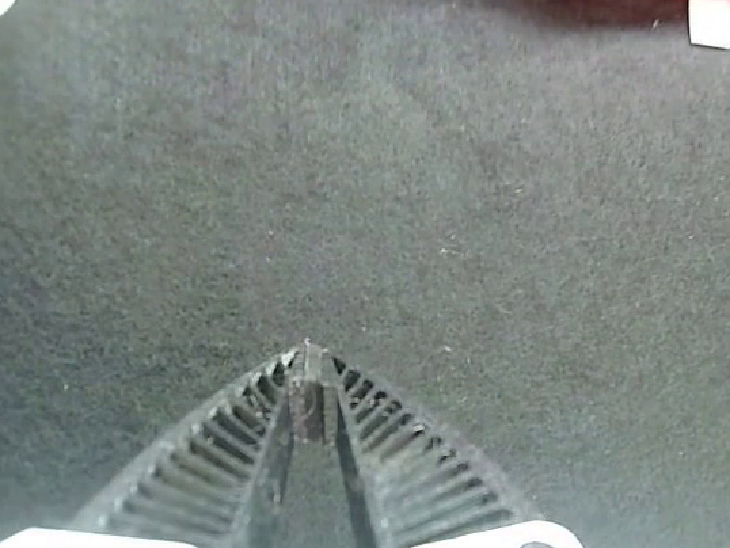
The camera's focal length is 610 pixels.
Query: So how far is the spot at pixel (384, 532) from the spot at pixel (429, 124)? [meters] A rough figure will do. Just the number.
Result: 0.11
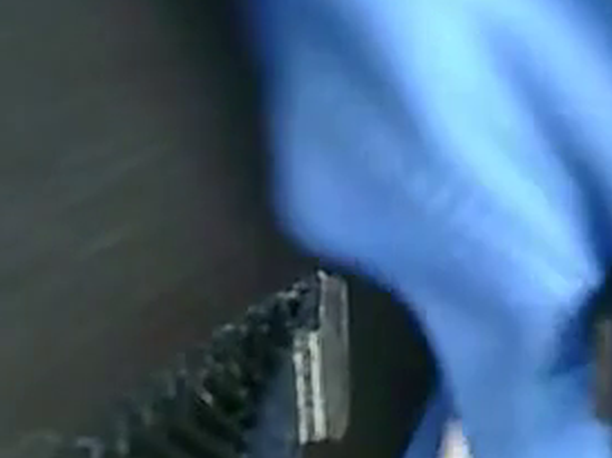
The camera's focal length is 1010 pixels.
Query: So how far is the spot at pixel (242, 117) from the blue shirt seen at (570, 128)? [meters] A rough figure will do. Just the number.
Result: 0.05
